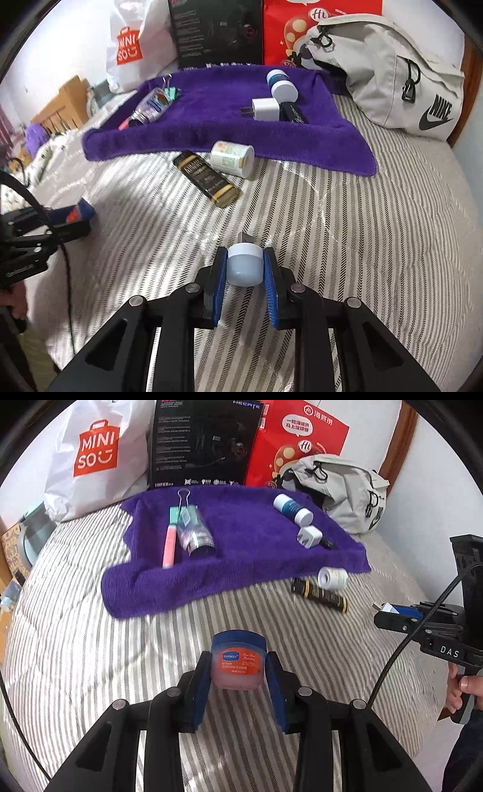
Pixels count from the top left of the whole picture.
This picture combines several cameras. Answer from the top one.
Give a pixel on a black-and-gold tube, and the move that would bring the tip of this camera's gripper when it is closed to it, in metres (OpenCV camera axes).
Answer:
(208, 179), offset (-0.033, -0.059, 0.030)

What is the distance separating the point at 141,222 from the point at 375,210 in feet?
0.707

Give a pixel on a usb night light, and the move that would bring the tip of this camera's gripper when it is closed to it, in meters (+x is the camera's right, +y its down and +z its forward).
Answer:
(243,266), offset (-0.002, -0.001, -0.025)

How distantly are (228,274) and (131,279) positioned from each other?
86mm

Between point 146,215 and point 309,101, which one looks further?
point 309,101

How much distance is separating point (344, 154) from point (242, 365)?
19.1 cm

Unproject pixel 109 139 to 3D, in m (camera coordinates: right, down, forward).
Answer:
(-0.179, -0.087, 0.185)

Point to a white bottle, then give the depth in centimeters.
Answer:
[232,158], 15.0 centimeters

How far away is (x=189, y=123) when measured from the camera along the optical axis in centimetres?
16.5

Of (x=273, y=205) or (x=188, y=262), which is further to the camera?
(x=273, y=205)

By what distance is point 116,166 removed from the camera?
0.199 meters

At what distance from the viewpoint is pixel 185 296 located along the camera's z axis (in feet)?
0.235

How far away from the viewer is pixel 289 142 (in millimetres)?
160

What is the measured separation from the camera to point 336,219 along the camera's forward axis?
141 millimetres

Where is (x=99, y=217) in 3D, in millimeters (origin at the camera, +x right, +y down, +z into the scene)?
(-159, 12, 157)

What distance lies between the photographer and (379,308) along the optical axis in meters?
0.097

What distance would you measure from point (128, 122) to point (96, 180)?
0.092m

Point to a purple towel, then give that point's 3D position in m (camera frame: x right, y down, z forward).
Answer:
[211, 132], at (-0.033, -0.070, 0.168)

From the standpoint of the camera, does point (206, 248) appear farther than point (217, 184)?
No

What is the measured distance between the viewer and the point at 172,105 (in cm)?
26.1

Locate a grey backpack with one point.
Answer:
(386,75)

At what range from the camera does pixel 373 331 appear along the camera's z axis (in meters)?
0.047
